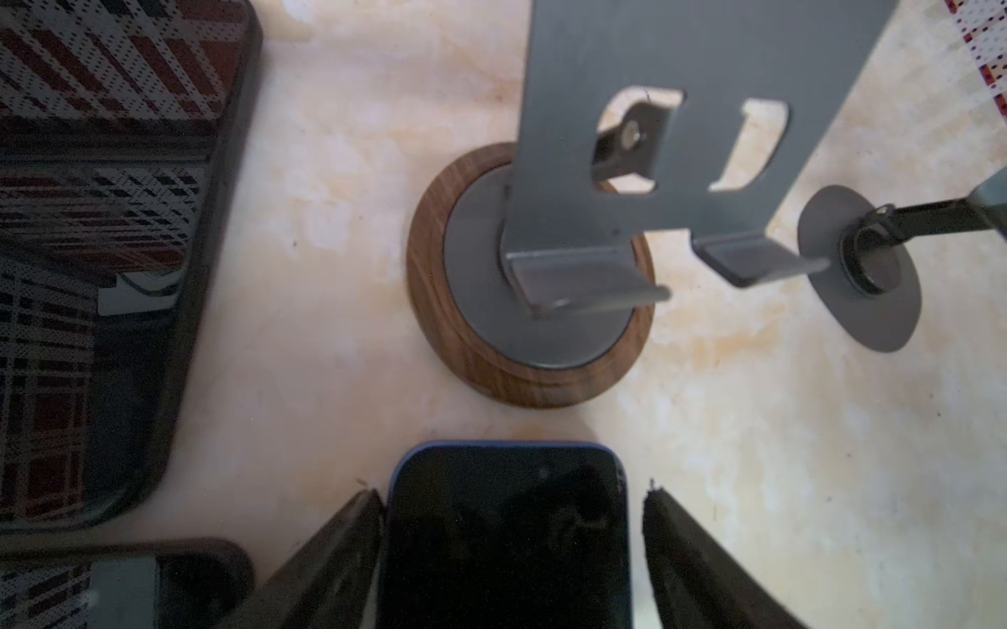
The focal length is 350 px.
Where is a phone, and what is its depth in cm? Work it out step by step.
Location: (509, 531)
Edge pixels: (385, 535), (628, 535)
Size in pixels = 628 - 385 = 243 px
Real size: about 7.0 cm
Distance from the camera = focal length * real size / size in pixels = 350 * 7.0 / 243 = 10.1 cm
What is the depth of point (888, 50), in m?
0.257
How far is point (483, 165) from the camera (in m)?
0.127
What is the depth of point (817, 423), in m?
0.153
